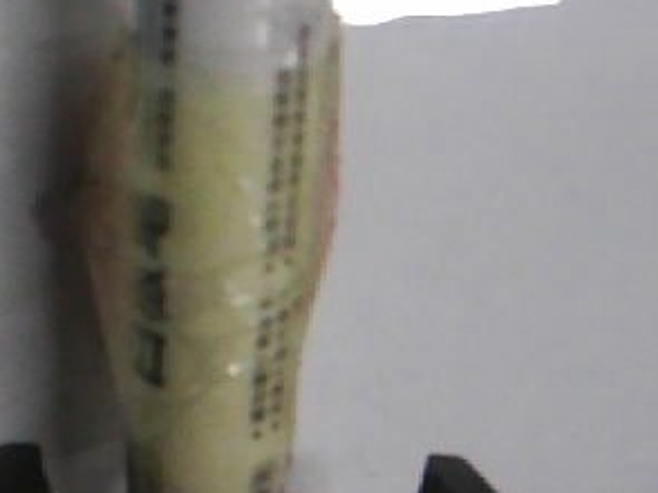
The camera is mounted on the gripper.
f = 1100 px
Who's farther from the camera here, pixel (318,404) or the white marker at (220,173)? Reply in plain English.
Pixel (318,404), by depth.

Who's farther from the camera here, pixel (124,355) or pixel (569,467)? Reply in plain English.
Pixel (569,467), by depth.

Who's farther from the camera here, pixel (439,178) or pixel (265,43)? Reply in plain English.
Pixel (439,178), by depth.

Tell me the distance from the viewpoint to pixel (204,50). Reply in plain English.
Maybe 8.8 cm.

I'd like the distance from the camera to pixel (202,393). Reply in plain English.
It's roughly 10.1 cm from the lens.

Length of the straight line joining the white marker at (220,173) and pixel (204,50)? Reply in plain English.
Around 1.1 cm, point to point.

